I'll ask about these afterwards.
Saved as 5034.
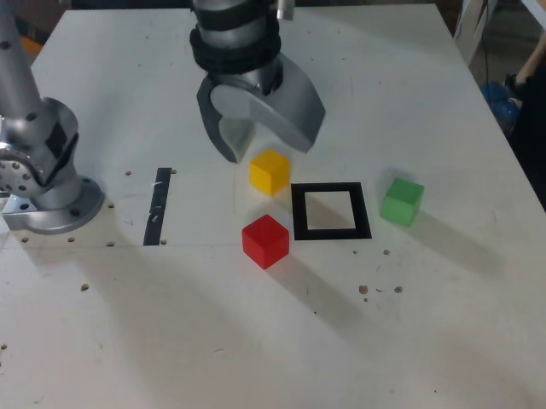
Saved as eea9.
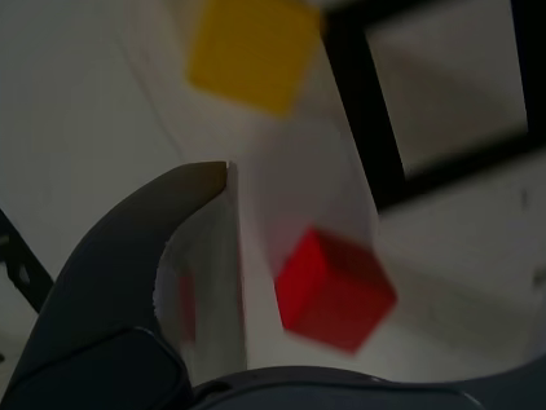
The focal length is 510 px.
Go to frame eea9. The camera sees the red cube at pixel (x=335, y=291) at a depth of 24.3 cm.
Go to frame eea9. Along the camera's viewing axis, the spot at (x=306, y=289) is 24.7 cm out.
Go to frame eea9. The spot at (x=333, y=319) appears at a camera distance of 25.2 cm.
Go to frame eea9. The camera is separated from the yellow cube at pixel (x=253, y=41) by 17.8 cm.
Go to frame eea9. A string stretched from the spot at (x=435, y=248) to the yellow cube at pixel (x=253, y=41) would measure 15.8 cm.
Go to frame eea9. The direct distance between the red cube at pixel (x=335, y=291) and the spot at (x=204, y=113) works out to 10.4 cm.
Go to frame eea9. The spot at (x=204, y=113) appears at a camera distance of 22.8 cm.
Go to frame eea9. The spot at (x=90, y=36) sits 20.7 cm from the camera.
